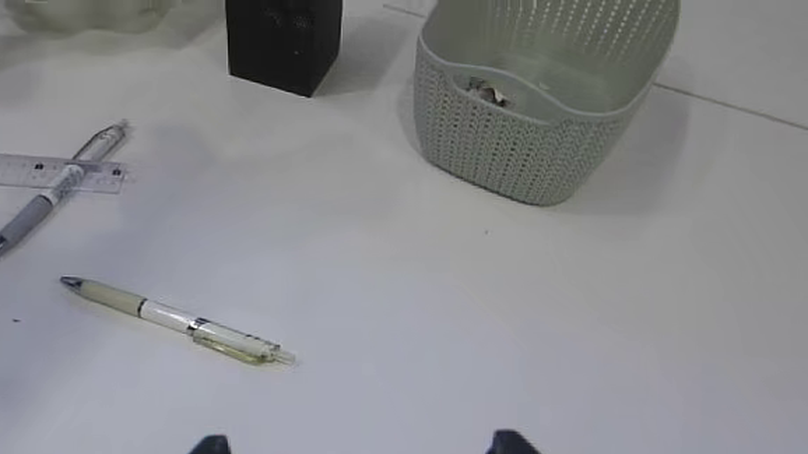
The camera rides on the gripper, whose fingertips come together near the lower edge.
[INFO] the basket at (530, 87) distance to camera: 42.2 centimeters
[INFO] Wrist camera up/down from the gripper axis toward the basket: up
[INFO] the basket horizontal offset from tool tip: right 11.3 centimeters
